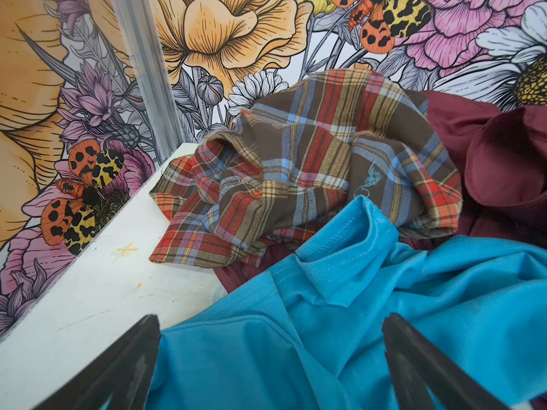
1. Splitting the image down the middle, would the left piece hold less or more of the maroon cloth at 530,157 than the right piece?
less
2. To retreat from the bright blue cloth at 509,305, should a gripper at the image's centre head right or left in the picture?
left
